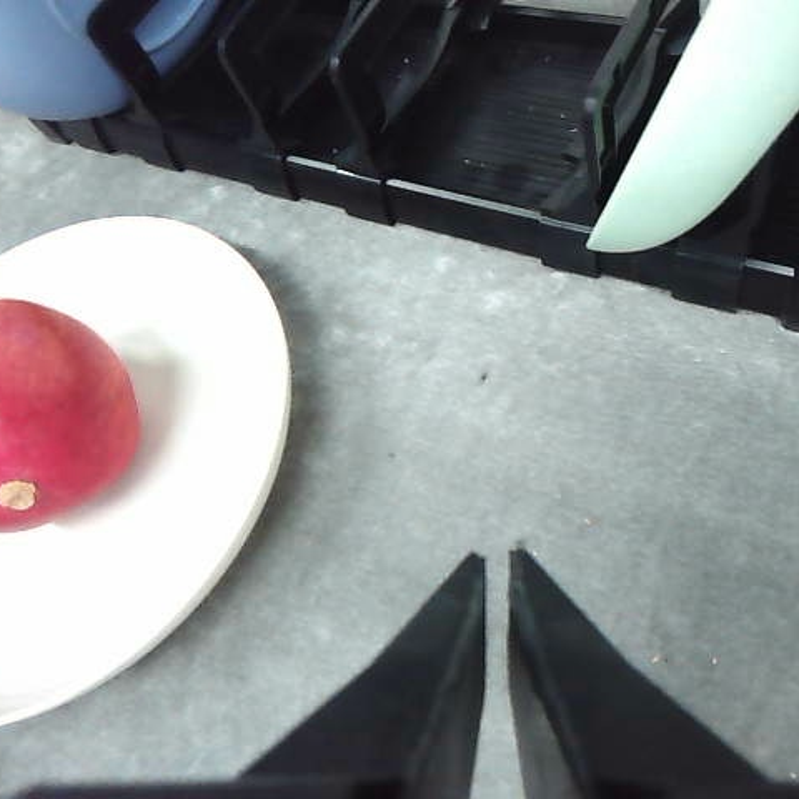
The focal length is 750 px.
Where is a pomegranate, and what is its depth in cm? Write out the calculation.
Position in the image: (42, 423)
Opposite edges: (44, 307), (44, 521)
Size in pixels = 521 − 307 = 214 px
True size ≈ 7.2 cm
Depth = focal length × true size / size in pixels = 750 × 7.2 / 214 = 25.2 cm
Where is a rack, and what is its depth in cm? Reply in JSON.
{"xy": [483, 120], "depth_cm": 31.7}
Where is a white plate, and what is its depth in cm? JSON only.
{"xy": [60, 603], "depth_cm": 26.6}
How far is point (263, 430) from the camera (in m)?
0.272
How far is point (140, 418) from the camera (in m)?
0.299
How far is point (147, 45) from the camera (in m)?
0.326
